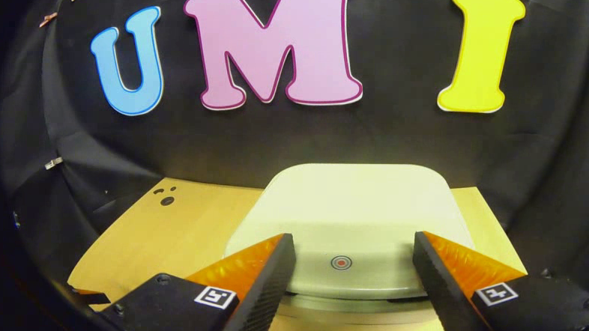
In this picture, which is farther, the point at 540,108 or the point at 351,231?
the point at 540,108

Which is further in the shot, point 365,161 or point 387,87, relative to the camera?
point 365,161

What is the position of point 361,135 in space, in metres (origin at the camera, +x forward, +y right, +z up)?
(0.484, 0.139, 0.071)

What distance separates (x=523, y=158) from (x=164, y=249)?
3.246 ft

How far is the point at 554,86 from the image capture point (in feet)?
0.84

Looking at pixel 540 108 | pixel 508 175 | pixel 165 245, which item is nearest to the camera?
pixel 540 108

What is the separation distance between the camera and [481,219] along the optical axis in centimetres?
43.7

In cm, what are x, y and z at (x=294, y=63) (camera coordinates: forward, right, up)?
(40.5, -0.8, 20.9)

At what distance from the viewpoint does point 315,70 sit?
40.6cm

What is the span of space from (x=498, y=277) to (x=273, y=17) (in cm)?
47.5

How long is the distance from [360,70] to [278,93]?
0.17 meters

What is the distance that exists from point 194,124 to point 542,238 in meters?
1.05

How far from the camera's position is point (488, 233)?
0.39 metres

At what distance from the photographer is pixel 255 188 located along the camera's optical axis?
781mm

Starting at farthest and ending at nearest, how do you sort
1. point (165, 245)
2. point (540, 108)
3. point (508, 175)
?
point (165, 245) → point (508, 175) → point (540, 108)

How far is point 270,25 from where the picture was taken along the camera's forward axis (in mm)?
364

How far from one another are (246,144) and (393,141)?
345 mm

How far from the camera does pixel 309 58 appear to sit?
1.284 ft

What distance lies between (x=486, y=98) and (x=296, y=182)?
1.344ft

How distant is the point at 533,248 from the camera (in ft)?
1.39

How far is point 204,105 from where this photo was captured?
0.52 metres

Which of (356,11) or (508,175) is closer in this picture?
(356,11)

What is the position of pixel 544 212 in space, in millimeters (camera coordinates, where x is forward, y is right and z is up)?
(393, 682, -193)
